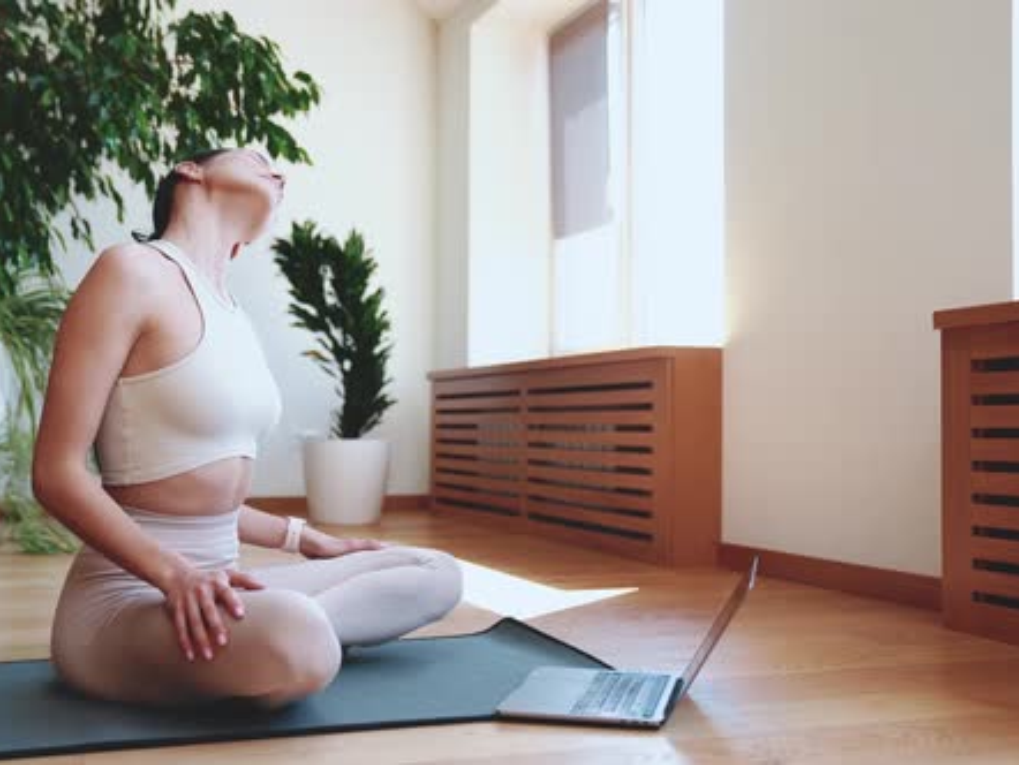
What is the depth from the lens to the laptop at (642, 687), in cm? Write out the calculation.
Edge pixels: (497, 715), (756, 579)
Actual span parallel to the image plane ≈ 44.5 cm
Apparent span = √((756 − 497)² + (715 − 579)²) = 293 px
Focal length ≈ 1150 px
Distance from the camera = focal length × actual span ÷ apparent span = 1150 × 44.5 ÷ 293 = 174.7 cm
